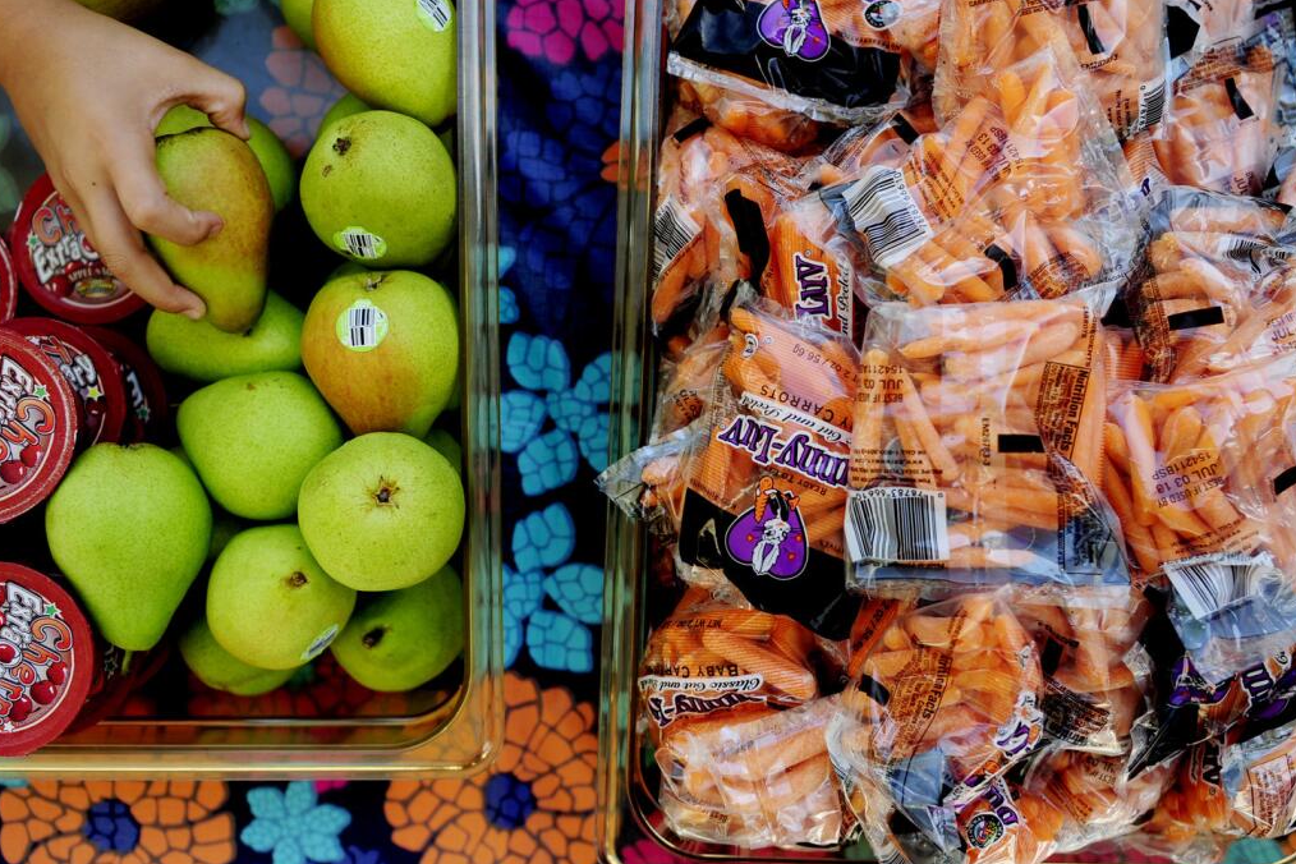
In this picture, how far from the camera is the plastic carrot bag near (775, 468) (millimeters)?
549 mm
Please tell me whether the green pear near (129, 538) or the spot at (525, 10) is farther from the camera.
the spot at (525, 10)
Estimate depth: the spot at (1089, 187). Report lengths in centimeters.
57.0 cm
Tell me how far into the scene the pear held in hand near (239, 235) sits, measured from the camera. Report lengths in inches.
23.1 in
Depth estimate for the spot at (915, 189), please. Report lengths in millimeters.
550 mm
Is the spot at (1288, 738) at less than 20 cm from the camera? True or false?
false
